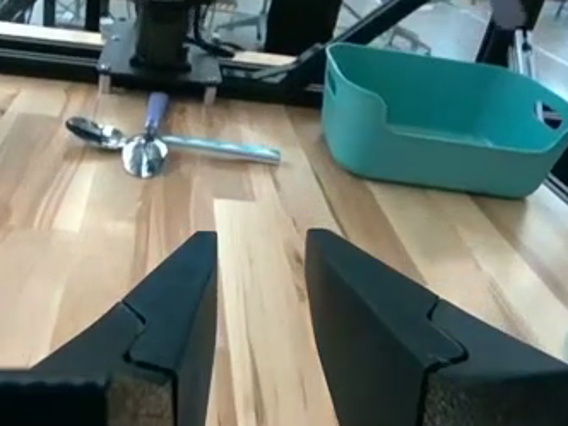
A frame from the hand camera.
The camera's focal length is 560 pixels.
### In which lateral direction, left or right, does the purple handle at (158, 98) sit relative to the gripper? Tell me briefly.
Measured against the claw, the purple handle at (158, 98) lies left.

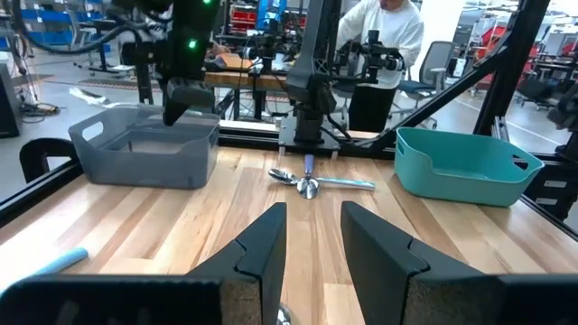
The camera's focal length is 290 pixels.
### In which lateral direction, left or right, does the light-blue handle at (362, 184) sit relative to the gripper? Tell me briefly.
Measured against the claw, the light-blue handle at (362, 184) lies right.

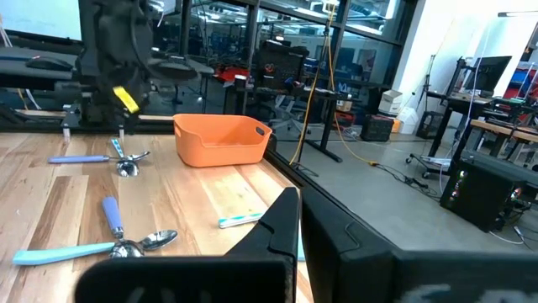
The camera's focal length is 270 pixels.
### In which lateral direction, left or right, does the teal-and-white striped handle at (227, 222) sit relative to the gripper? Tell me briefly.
Measured against the claw, the teal-and-white striped handle at (227, 222) lies left.

